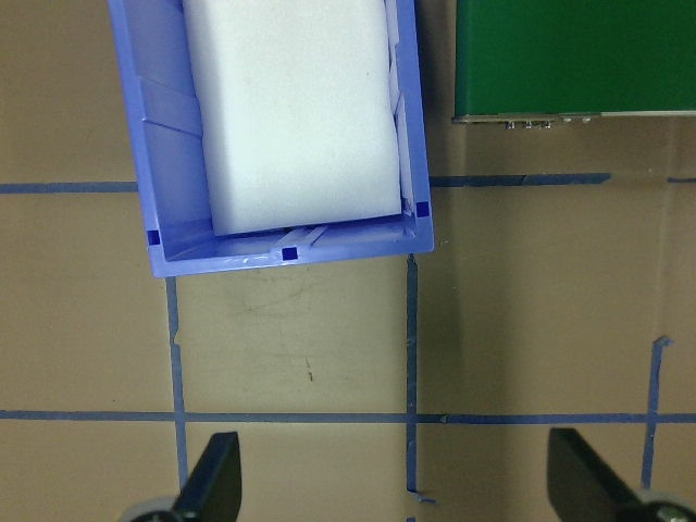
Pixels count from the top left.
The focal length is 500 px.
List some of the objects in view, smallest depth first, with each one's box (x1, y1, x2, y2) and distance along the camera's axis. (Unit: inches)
- blue plastic bin: [109, 0, 434, 277], 14.5 in
- green box: [455, 0, 696, 122], 15.3 in
- white foam block: [184, 0, 401, 235], 17.3 in

